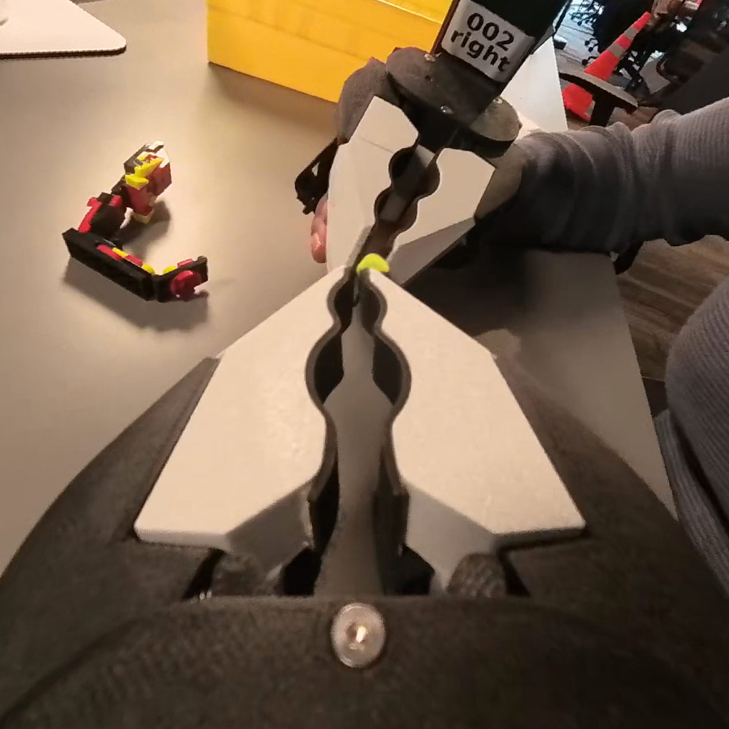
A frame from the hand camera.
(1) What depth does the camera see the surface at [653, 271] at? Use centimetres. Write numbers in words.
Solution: Two hundred ten centimetres.
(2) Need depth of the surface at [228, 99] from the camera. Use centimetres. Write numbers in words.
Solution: Thirty-nine centimetres.
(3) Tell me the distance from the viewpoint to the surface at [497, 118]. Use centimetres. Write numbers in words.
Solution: Twenty-two centimetres.
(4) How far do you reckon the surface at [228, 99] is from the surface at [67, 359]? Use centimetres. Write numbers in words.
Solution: Thirty-one centimetres.
